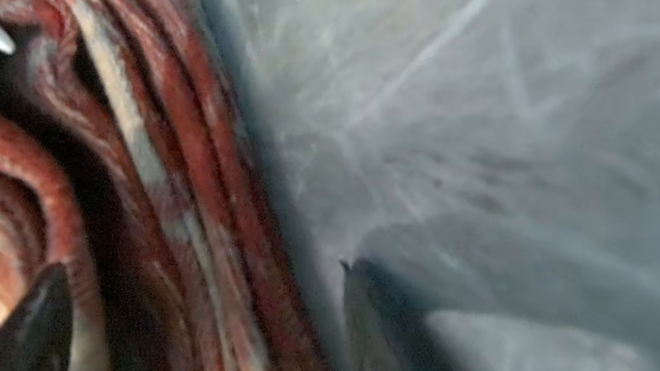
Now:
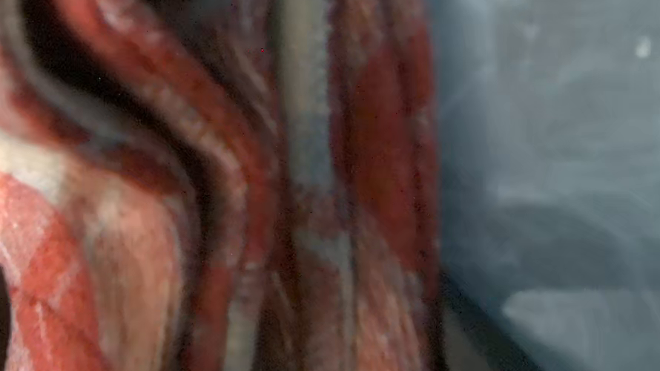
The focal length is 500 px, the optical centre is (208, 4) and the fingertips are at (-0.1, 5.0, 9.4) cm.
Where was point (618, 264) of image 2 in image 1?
[344, 159]
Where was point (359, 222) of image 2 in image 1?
[197, 199]
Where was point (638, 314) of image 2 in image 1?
[365, 196]
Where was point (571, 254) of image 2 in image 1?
[324, 165]
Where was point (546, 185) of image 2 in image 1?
[297, 118]
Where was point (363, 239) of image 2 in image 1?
[201, 212]
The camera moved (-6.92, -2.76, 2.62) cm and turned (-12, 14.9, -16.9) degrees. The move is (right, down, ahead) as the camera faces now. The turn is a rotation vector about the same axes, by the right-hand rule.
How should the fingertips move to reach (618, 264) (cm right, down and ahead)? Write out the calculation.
Same point in image 1: (344, 159)
Lens distortion: small
Corrected for the turn = (344, 159) rotated by (12, -14.9, 16.9) degrees = (177, 60)
Shift in x = 177 - 618 = -441 px
Pixels from centre = 177 - 208 = -31 px
Depth = (focal length * move right - pixels from centre * move ahead) / shift = (500 * (-6.92) - (-31) * 2.62) / (-441) = (-3460 - (-81.22)) / (-441) = -3378.78 / (-441) = 7.7 cm
Right of the camera ≈ 6.3 cm
Down from the camera ≈ 3.7 cm
From the fingertips = (right, down, depth) - fingertips = (6.3, 3.7, 7.7) - (-0.1, 5.0, 9.4) = (6.4, -1.3, -1.7) cm
If I closed now, would that point be between the fingertips? no
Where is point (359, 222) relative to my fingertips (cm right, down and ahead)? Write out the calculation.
Same point in image 1: (197, 199)
Lens distortion: small
Corrected for the turn = (197, 199) rotated by (12, -14.9, 16.9) degrees = (27, 63)
Shift in x = 27 - 359 = -332 px
Pixels from centre = 27 - 208 = -181 px
Depth = (focal length * move right - pixels from centre * move ahead) / shift = (500 * (-6.92) - (-181) * 2.62) / (-332) = (-3460 - (-474.22)) / (-332) = -2985.78 / (-332) = 9.0 cm
Right of the camera ≈ 2.7 cm
Down from the camera ≈ 3.7 cm
From the fingertips = (right, down, depth) - fingertips = (2.7, 3.7, 9.0) - (-0.1, 5.0, 9.4) = (2.8, -1.3, -0.4) cm
If I closed now, would that point be between the fingertips? maybe
